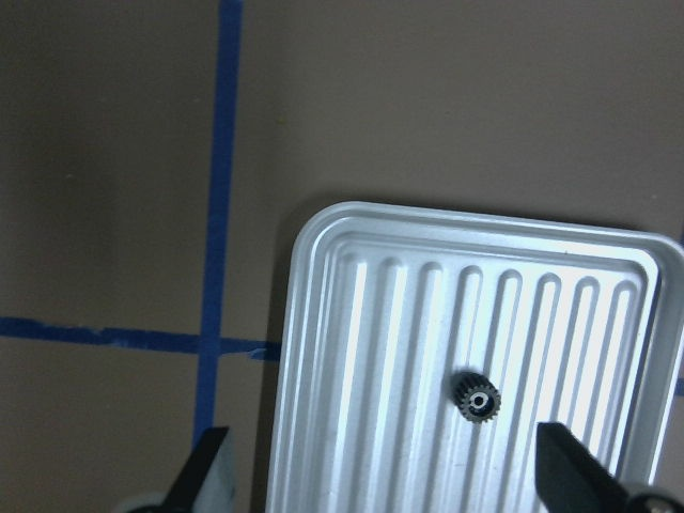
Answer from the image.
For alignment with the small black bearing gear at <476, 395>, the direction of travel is right.
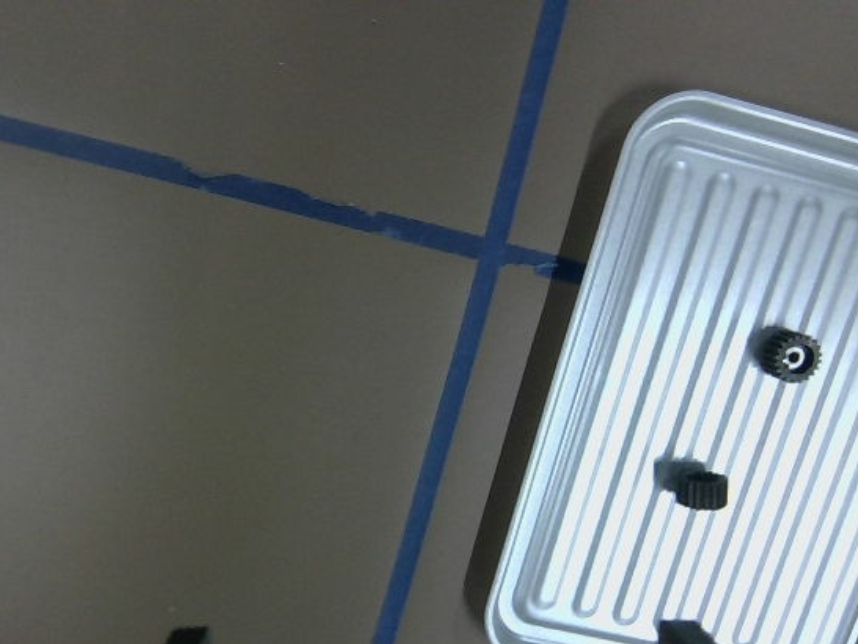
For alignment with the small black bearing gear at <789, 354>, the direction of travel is right.
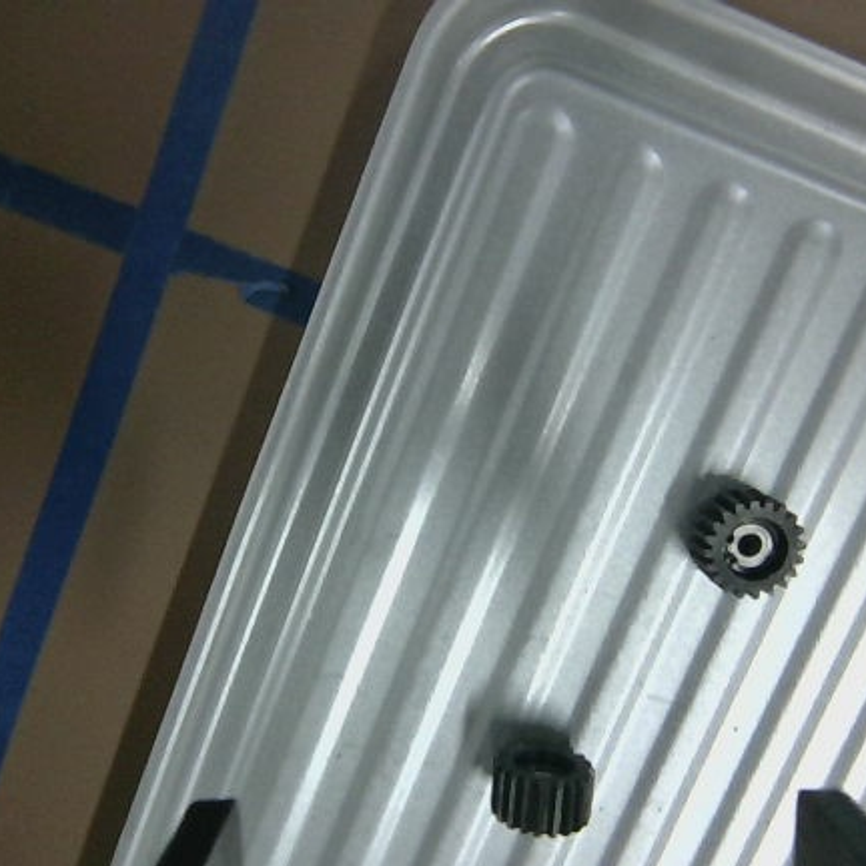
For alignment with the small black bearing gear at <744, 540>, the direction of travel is right.
